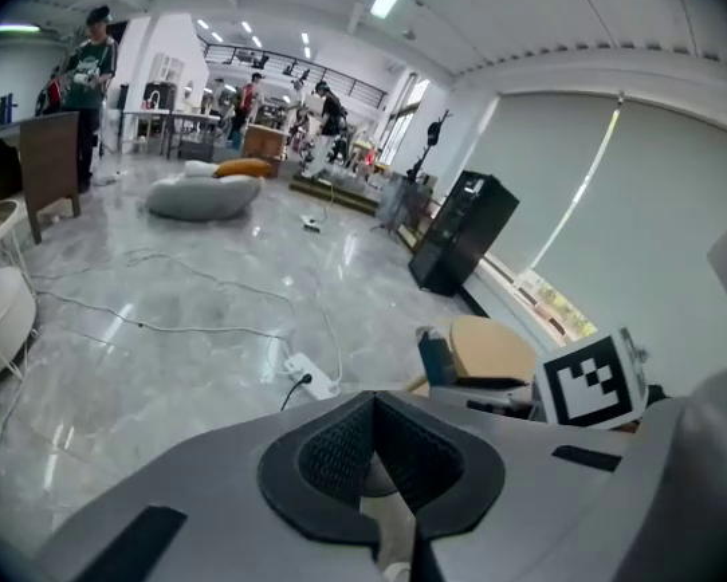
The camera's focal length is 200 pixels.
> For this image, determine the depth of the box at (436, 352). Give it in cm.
23.1 centimetres
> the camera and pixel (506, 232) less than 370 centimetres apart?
yes
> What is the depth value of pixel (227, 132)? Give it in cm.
316.1 centimetres
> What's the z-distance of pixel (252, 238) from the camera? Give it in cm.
132.2 centimetres
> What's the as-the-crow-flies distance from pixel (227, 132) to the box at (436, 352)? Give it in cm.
534.5 centimetres
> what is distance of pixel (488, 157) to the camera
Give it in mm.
2005 millimetres
